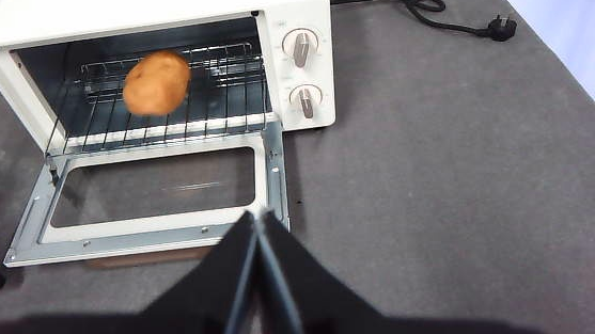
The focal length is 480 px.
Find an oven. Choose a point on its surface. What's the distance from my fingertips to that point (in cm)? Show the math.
Where the fingertips would meet: at (265, 244), depth: about 12.3 cm
Oven: at (128, 184), depth: about 59.7 cm
Ahead = object depth - fingertip depth = 59.7 - 12.3 = 47.4 cm
Right of the fingertips: about -16.6 cm
Down from the fingertips: about 3.9 cm
Distance = sqrt(ahead^2 + right^2 + down^2) = sqrt(47.4^2 + (-16.6)^2 + 3.9^2) = 50.4 cm
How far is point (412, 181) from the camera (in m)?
0.548
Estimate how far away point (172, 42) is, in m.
0.648
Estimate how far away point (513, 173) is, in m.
0.538
